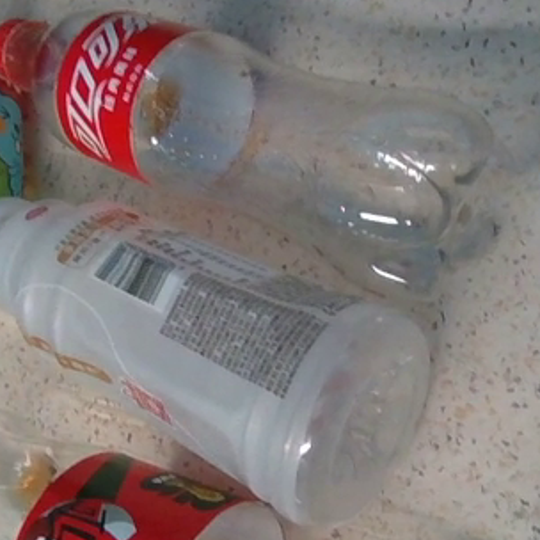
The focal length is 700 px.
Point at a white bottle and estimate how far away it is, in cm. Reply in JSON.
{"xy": [293, 382], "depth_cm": 18.1}
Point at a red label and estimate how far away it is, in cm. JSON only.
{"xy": [112, 528], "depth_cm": 21.4}
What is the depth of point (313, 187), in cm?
19.5
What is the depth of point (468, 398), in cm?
22.3
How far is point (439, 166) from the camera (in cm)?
18.6
